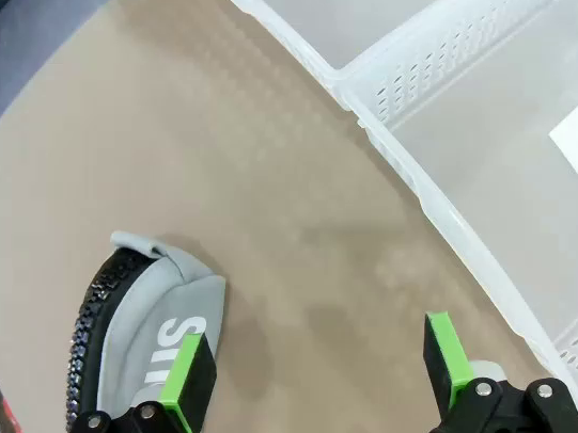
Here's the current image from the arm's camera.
Prompt: Looking at this photo, what's the depth of the grey pouch at (158, 324)? I need it in millimetres.
Response: around 203mm

Prompt: How far does the bare tan table at (265, 196) lie from the point of view of this shot? I need it in millimetres.
Response: around 260mm

Prompt: How far would I have to move to get from the bare tan table at (265, 196) to the grey pouch at (158, 324) in a straight line? I need it in millimetres.
Response: around 109mm

Prompt: Find which of the spot at (78, 162) and the spot at (76, 400) lies farther from the camera.
Response: the spot at (78, 162)

Prompt: Along the viewing direction, how far away is the spot at (205, 12)? I need it in millimetres.
Response: around 291mm

